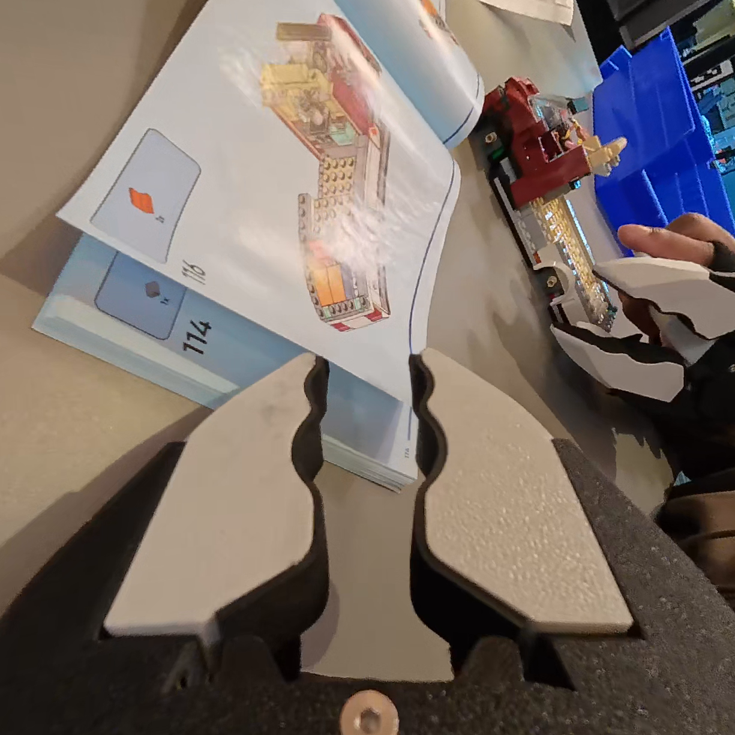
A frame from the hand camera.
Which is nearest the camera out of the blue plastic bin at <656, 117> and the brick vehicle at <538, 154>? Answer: That would be the brick vehicle.
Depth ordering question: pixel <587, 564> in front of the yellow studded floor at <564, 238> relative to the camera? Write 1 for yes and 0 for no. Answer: 1
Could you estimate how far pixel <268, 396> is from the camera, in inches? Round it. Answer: 4 inches or so.
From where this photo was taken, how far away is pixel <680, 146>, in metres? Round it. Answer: That's 0.72 metres.
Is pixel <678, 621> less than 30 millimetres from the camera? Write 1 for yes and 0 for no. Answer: 0
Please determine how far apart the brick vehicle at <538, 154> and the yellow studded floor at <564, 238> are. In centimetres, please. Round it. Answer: Just about 7 centimetres.
